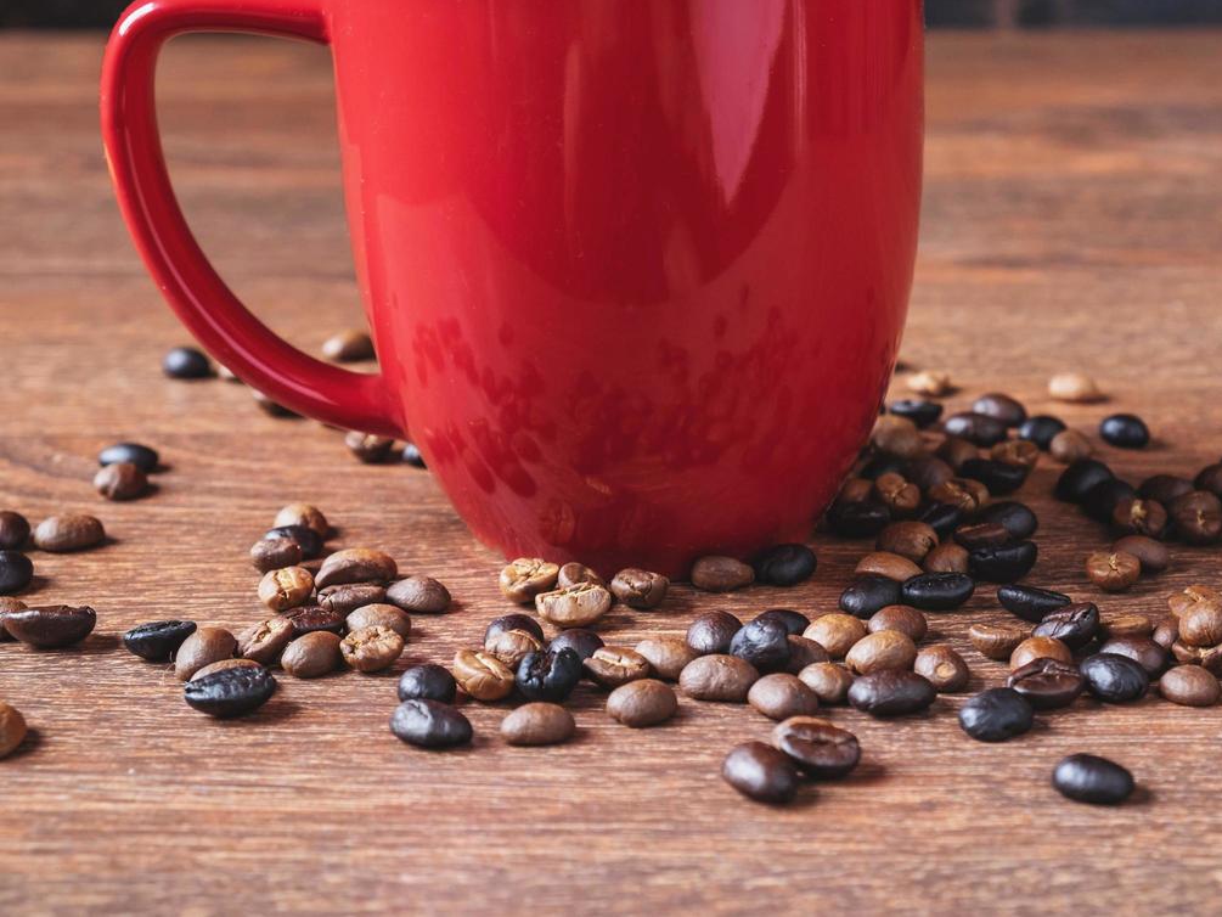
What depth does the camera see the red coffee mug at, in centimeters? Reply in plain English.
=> The depth of the red coffee mug is 39.8 cm.
